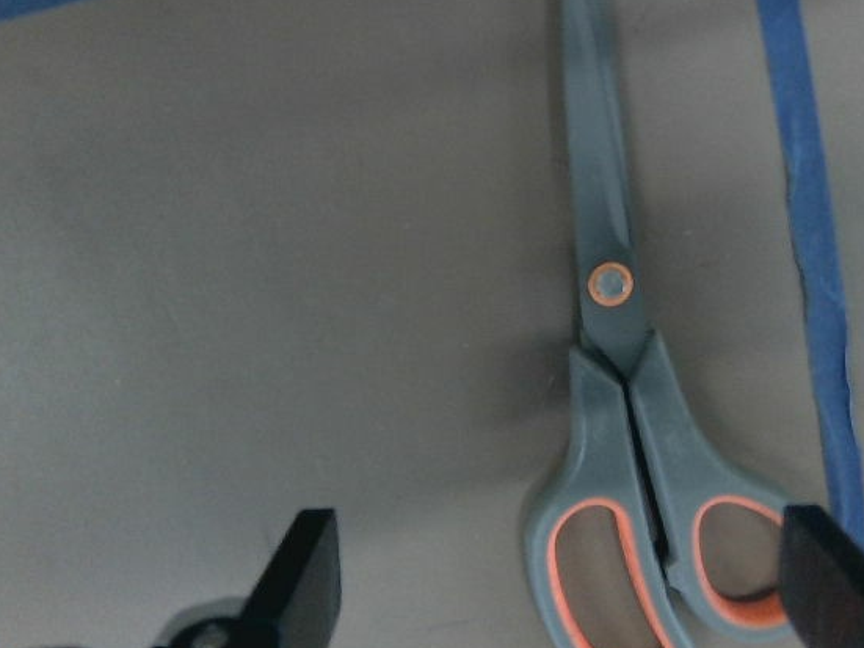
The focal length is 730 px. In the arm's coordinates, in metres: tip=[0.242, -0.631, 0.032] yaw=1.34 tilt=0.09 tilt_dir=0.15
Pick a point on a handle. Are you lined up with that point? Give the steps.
Handle: at (596, 477)
Going straight down, the gripper lands at: (541, 518)
Gap right in the image ≈ 0.015 m
Gap up in the image ≈ 0.012 m
Image right, in the arm's axes = (cos(yaw), sin(yaw)) = (cos(1.34), sin(1.34)) = (0.229, 0.973)
Image up, in the arm's axes = (-sin(yaw), cos(yaw)) = (-0.973, 0.229)
Move = gap right · image right + gap up · image up = 0.015 · (0.229, 0.973) + 0.012 · (-0.973, 0.229) = (-0.008, 0.017) m
Target = tip + move = (0.242, -0.631) + (-0.008, 0.017) = (0.234, -0.614) m
Distance to move = √((-0.008)² + 0.017²) = 0.019 m
Lined up (within 0.02 m)? 0.019 < 0.02, so yes
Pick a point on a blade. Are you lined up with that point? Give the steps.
Blade: at (617, 328)
Going straight down, the gripper lands at: (541, 518)
Gap right in the image ≈ 0.019 m
Gap up in the image ≈ 0.051 m
Image right, in the arm's axes = (cos(yaw), sin(yaw)) = (cos(1.34), sin(1.34)) = (0.229, 0.973)
Image up, in the arm's axes = (-sin(yaw), cos(yaw)) = (-0.973, 0.229)
Move = gap right · image right + gap up · image up = 0.019 · (0.229, 0.973) + 0.051 · (-0.973, 0.229) = (-0.045, 0.030) m
Target = tip + move = (0.242, -0.631) + (-0.045, 0.030) = (0.197, -0.601) m
Distance to move = √((-0.045)² + 0.030²) = 0.054 m
Lined up (within 0.02 m)? 0.054 ≥ 0.02, so no
